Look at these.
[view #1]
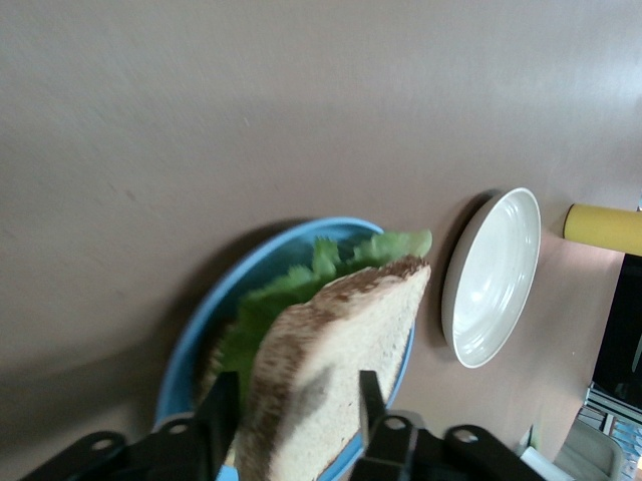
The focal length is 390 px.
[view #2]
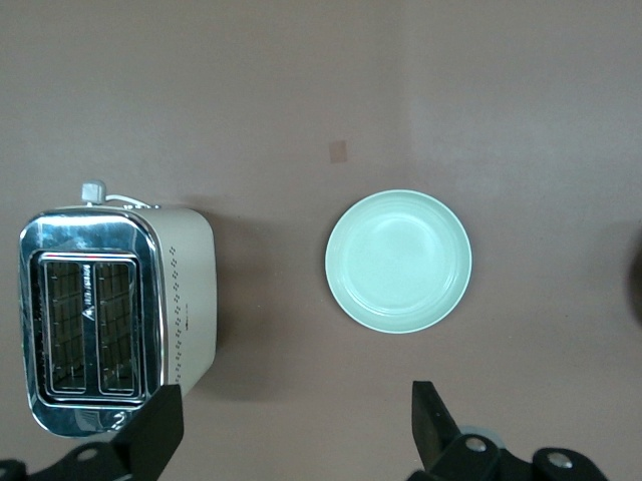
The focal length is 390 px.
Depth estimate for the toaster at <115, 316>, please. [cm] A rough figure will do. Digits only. 41
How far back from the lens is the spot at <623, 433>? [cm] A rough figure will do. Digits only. 56
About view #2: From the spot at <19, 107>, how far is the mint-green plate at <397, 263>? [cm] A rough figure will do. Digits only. 59
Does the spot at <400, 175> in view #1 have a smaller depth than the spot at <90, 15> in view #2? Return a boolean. true
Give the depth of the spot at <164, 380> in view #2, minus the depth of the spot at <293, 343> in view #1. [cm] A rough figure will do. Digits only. 26
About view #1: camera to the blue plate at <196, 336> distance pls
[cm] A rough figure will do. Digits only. 19
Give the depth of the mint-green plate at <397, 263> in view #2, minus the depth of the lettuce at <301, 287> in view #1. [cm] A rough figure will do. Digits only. 35
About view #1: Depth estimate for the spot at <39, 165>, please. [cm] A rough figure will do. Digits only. 14
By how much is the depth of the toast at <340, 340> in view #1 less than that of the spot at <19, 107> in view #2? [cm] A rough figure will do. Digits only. 40
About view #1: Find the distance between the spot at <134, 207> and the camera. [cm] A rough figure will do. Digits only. 17
